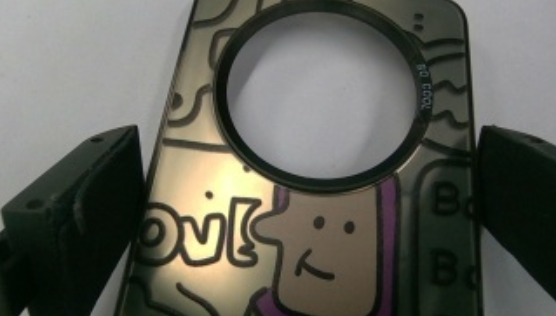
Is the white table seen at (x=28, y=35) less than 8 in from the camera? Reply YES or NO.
YES.

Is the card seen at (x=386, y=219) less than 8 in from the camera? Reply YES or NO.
YES.

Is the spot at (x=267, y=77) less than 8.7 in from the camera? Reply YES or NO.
YES.

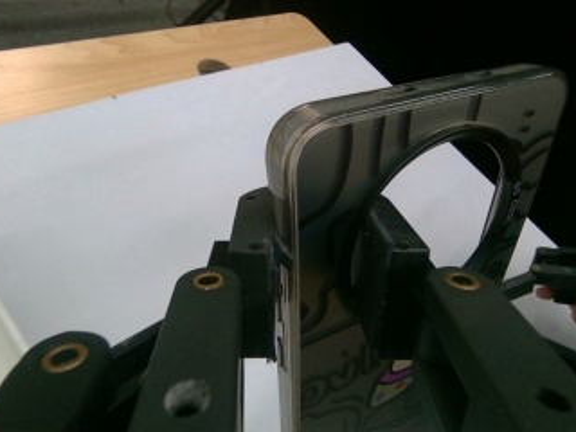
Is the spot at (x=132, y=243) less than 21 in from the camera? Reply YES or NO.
YES.

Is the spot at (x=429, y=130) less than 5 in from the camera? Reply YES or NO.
YES.

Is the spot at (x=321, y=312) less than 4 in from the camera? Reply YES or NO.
YES.

